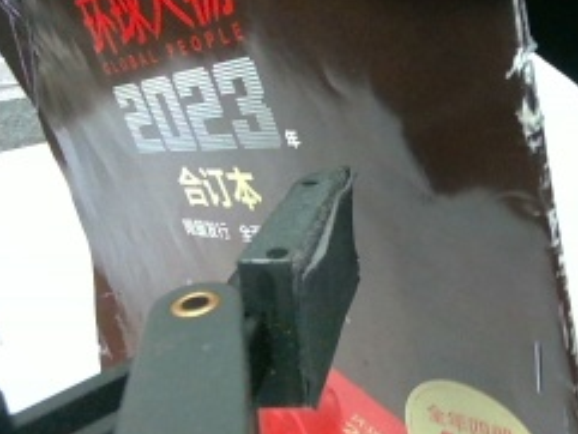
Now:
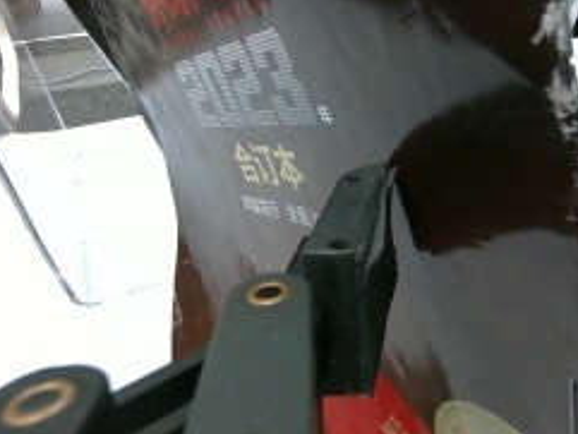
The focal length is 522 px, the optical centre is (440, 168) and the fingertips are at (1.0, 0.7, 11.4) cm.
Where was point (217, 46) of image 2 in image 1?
[174, 72]
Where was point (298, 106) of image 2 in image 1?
[264, 130]
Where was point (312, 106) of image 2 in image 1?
[279, 131]
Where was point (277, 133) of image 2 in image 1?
[234, 156]
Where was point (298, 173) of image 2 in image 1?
[255, 195]
